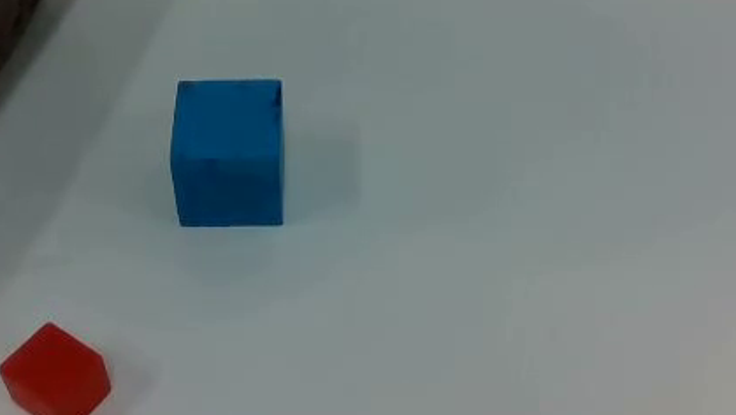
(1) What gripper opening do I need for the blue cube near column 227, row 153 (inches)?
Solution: 1.9 inches
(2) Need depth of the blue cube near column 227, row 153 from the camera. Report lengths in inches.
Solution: 18.5 inches
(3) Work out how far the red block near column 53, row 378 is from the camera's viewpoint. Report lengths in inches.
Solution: 16.7 inches
